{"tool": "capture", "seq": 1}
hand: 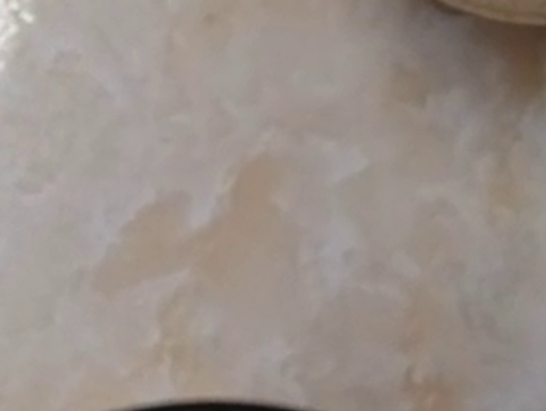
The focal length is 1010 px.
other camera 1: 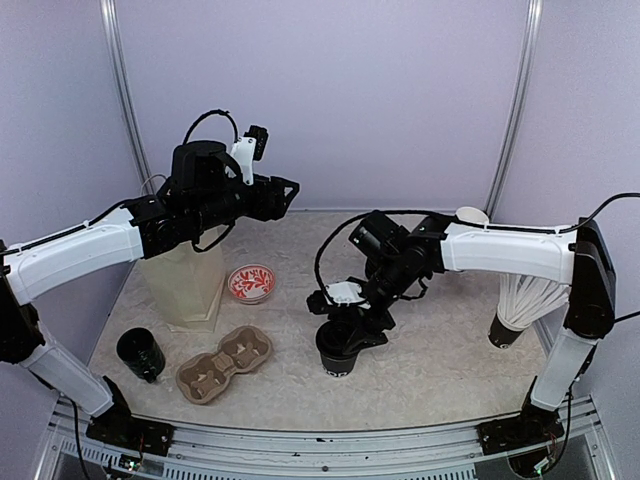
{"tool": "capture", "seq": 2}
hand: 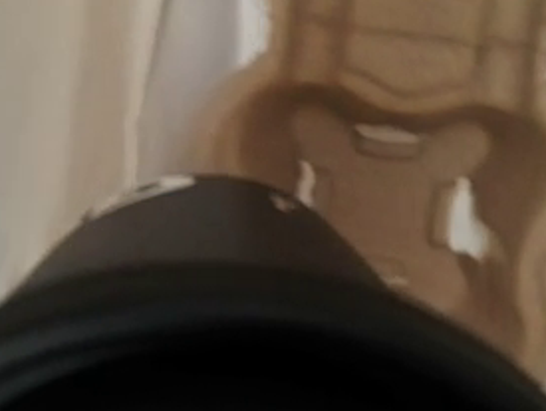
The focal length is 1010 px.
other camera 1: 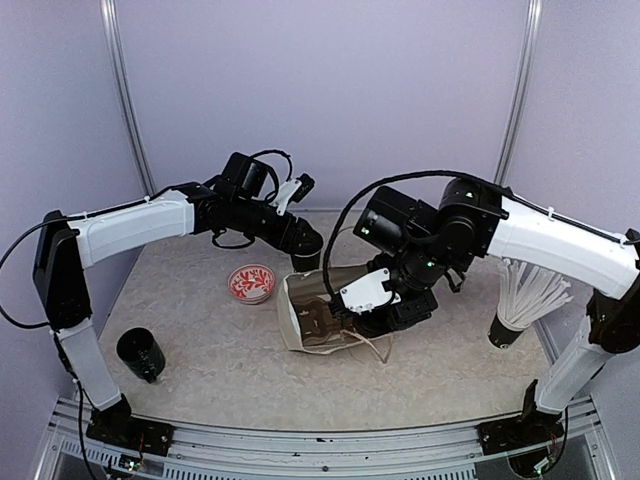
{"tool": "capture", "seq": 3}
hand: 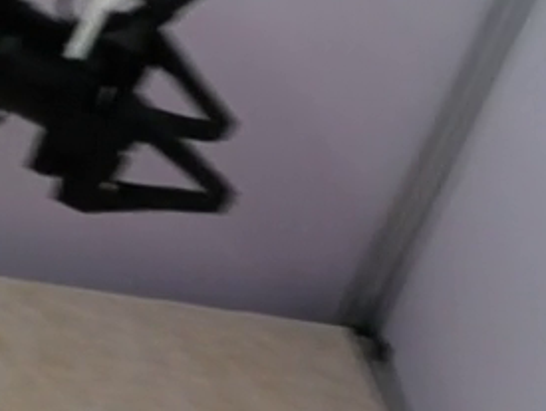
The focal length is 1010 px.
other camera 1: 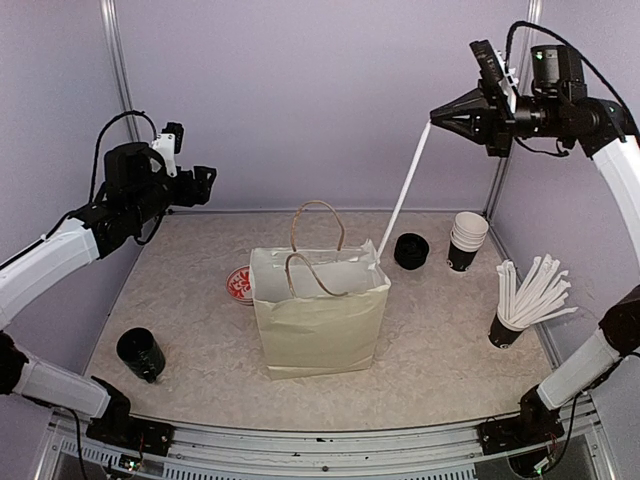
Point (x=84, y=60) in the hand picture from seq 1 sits 23.6 cm from the camera.
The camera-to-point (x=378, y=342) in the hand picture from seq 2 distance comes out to 7.9 cm.
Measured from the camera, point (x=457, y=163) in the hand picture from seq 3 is 104.7 cm away.
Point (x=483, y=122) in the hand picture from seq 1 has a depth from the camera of 24.0 cm.
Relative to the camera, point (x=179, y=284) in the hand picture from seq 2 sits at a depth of 7.6 cm.
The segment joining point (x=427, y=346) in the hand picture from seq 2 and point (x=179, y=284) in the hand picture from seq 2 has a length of 2.1 cm.
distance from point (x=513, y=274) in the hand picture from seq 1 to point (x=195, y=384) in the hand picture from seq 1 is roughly 7.7 cm
